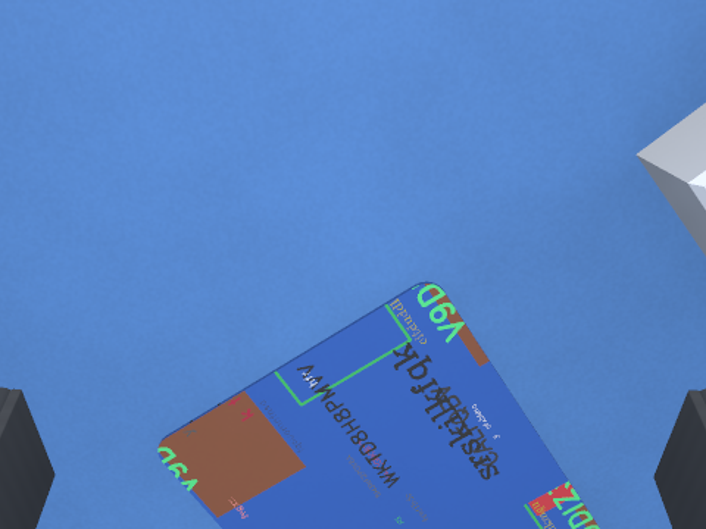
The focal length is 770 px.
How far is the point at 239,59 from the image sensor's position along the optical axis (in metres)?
0.104

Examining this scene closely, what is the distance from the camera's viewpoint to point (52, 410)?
0.399 ft

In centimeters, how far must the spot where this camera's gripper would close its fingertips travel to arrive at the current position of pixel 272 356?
2.7

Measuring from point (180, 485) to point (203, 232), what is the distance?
45 mm

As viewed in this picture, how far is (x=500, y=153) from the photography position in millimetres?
111

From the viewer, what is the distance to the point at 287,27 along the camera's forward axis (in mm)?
103

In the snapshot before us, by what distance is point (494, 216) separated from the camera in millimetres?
114

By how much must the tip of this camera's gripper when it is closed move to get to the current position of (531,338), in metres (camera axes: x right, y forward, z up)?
(0.028, 0.024, 0.010)

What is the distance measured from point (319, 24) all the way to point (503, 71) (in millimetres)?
26

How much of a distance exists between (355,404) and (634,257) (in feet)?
0.161

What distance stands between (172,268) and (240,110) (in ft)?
0.085

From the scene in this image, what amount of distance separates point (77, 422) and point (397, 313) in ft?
0.179

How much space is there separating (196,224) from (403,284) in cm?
3.3

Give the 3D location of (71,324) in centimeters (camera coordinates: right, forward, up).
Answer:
(-4.3, 11.7, -0.9)

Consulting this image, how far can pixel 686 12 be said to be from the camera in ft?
0.346

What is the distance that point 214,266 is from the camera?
0.376 ft

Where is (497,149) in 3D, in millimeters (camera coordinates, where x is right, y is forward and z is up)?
(21, 111, 17)

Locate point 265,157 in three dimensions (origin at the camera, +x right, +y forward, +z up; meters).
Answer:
(-0.013, 0.109, 0.015)

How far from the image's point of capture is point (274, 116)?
0.107 meters

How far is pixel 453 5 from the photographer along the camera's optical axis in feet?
0.339
